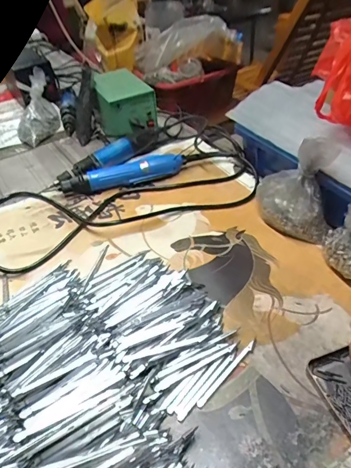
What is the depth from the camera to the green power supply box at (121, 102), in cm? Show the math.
Edges: (124, 68), (124, 135)
Physical span across the line of sight ≈ 14.2 cm
Span in pixels = 135 - 68 = 67 px
Focal length ≈ 370 px
Depth = focal length * physical span / span in pixels = 370 * 14.2 / 67 = 78.4 cm
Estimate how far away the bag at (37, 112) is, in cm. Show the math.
Edges: (42, 70), (25, 144)
Physical span across the line of sight ≈ 16.9 cm
Span in pixels = sqrt((42 - 25)^2 + (144 - 70)^2) = 76 px
Depth = focal length * physical span / span in pixels = 370 * 16.9 / 76 = 82.3 cm
